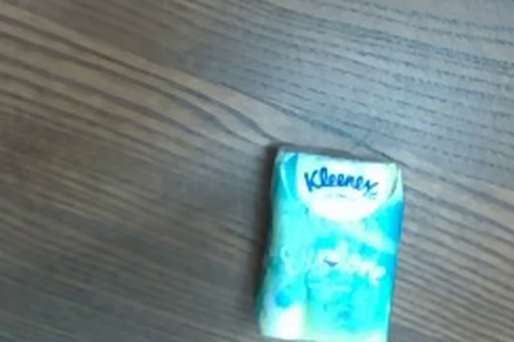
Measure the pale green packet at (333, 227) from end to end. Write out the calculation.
Real span ≈ 7.3 cm
Edges: (320, 341), (342, 158)
Apparent span = √((342 − 320)² + (341 − 158)²) = 184 px
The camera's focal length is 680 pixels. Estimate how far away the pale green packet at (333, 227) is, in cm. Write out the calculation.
Distance = focal length × real span / apparent span = 680 × 7.3 / 184 = 27.0 cm
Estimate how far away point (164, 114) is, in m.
0.286
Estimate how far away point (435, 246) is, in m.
0.304
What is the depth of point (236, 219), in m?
0.292
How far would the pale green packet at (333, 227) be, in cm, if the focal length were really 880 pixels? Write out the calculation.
Distance = focal length × real span / apparent span = 880 × 7.3 / 184 = 34.9 cm
